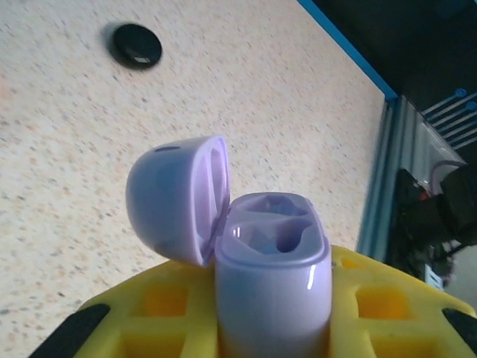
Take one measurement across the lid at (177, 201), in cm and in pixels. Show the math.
True size ≈ 2.1 cm
Edge pixels: (175, 142), (180, 261)
Apparent size = √((180 - 175)² + (261 - 142)²) = 119 px
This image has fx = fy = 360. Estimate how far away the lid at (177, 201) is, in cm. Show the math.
Distance from the camera = focal length · true size / apparent size = 360 · 2.1 / 119 = 6.4 cm
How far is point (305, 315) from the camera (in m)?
0.055
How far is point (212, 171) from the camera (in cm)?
7.9
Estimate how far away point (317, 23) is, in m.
0.640
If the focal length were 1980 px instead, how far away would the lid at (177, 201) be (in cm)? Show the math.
Distance from the camera = focal length · true size / apparent size = 1980 · 2.1 / 119 = 34.9 cm
